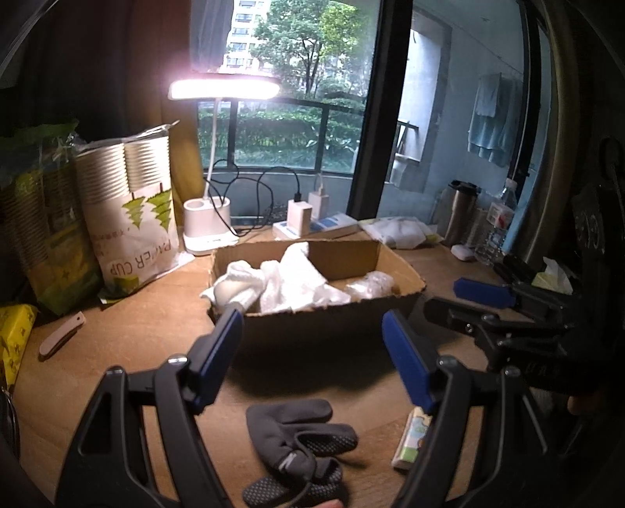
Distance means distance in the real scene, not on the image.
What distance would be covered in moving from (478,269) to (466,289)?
0.408 m

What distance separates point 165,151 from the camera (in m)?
0.272

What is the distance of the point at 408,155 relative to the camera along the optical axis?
2177 millimetres

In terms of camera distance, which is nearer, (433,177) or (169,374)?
(169,374)

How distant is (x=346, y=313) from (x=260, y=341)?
99mm

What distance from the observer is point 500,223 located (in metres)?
0.435

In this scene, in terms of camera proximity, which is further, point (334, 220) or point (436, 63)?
point (436, 63)

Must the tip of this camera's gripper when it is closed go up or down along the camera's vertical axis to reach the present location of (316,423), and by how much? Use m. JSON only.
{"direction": "down", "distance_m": 0.123}

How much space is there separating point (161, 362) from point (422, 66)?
2753mm

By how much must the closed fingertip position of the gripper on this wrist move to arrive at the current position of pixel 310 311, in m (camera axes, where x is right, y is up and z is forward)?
(0.001, -0.024, 0.099)

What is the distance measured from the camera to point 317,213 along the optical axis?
522 millimetres

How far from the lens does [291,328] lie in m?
0.243

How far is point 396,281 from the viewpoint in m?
0.348

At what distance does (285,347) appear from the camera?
0.263m

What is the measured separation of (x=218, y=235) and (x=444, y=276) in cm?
46.0

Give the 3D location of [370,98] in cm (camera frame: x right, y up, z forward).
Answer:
(16.4, 41.3, 53.5)

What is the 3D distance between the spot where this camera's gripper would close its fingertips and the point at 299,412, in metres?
0.128

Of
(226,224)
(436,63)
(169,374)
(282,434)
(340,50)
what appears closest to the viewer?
(169,374)

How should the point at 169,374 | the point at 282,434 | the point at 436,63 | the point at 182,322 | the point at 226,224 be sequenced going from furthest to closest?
the point at 436,63
the point at 226,224
the point at 182,322
the point at 282,434
the point at 169,374

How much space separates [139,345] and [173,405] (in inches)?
9.48

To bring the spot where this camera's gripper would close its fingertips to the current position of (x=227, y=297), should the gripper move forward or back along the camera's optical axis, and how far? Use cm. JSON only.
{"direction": "forward", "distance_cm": 8.3}

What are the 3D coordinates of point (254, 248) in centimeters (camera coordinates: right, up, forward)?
(-7.6, 0.5, 32.6)

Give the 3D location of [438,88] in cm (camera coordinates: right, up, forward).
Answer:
(122.8, 156.1, 164.1)

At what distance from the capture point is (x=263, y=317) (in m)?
0.217

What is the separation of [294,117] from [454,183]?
0.441m

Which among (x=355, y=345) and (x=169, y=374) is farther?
(x=355, y=345)

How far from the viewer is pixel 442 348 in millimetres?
280
